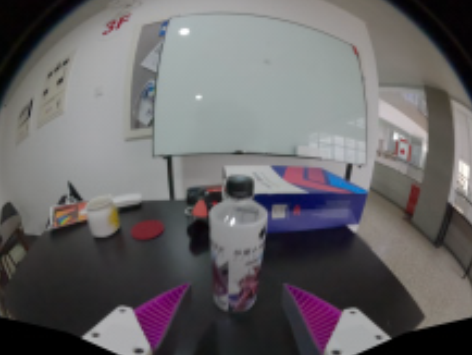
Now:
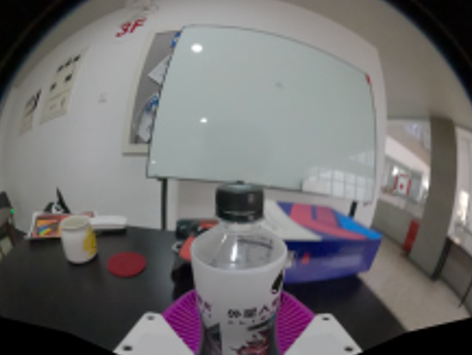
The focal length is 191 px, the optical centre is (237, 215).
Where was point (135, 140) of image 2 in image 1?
[136, 125]
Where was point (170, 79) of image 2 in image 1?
[164, 67]
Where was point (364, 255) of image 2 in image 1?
[352, 209]
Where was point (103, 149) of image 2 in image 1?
[105, 138]
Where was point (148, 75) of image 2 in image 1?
[141, 64]
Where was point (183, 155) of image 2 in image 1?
[184, 133]
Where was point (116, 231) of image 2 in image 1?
[133, 207]
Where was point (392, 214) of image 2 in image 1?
[394, 178]
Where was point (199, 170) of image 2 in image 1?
[200, 145]
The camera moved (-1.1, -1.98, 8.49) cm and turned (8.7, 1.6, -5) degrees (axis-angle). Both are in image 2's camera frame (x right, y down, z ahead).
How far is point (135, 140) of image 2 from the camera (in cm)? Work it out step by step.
In image 1: (136, 125)
Lens distortion: too large to triangulate
Estimated depth ~ 106.8 cm
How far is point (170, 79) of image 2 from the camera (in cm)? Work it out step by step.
In image 1: (164, 67)
Lens distortion: too large to triangulate
Estimated depth ~ 66.8 cm
